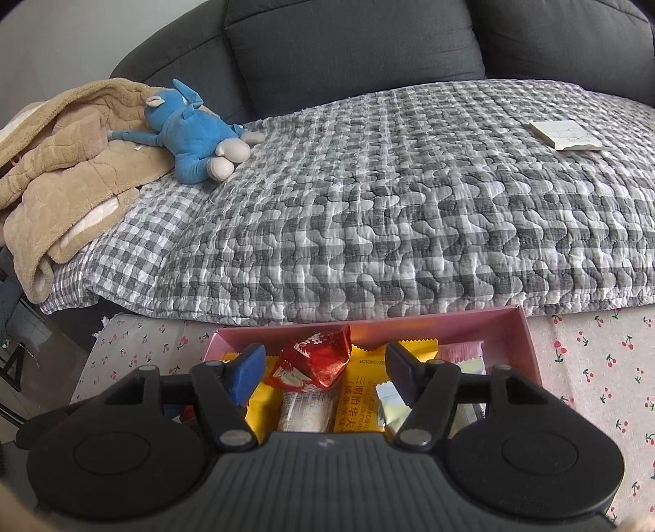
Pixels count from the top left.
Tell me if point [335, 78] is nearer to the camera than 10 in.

no

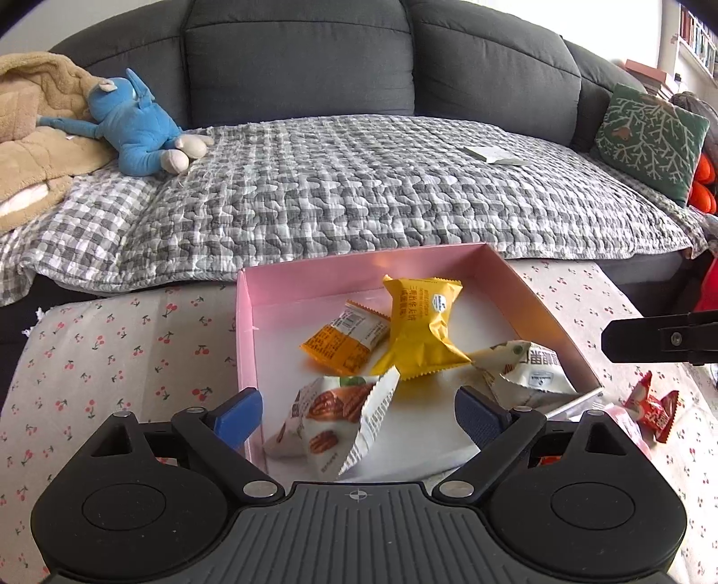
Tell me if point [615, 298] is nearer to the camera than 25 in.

yes

